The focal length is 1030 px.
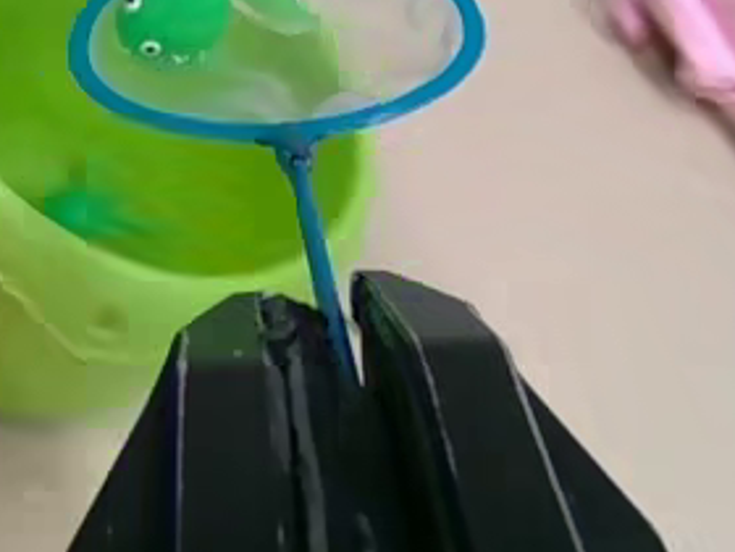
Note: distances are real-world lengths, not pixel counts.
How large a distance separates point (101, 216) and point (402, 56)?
0.106 metres

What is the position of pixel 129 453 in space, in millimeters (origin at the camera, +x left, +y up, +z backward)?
(16, -12, -69)

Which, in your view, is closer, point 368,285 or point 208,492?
point 208,492

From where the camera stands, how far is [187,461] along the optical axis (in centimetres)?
6.4

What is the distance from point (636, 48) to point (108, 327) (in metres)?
0.426

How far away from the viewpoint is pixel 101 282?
0.643 ft

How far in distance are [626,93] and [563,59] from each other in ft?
0.133

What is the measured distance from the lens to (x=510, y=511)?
0.064 meters

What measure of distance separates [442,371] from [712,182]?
0.489 metres

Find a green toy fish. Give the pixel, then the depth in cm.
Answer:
(182, 9), 19.2 cm

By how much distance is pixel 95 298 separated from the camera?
19.6cm

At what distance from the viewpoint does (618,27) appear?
554 millimetres

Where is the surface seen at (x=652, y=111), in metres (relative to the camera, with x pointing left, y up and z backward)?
(-0.142, 0.083, -0.531)

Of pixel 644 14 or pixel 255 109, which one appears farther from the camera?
pixel 644 14

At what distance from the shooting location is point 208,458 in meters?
0.064

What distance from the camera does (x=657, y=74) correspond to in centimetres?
55.3

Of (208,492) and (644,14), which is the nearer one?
(208,492)

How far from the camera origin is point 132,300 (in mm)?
198
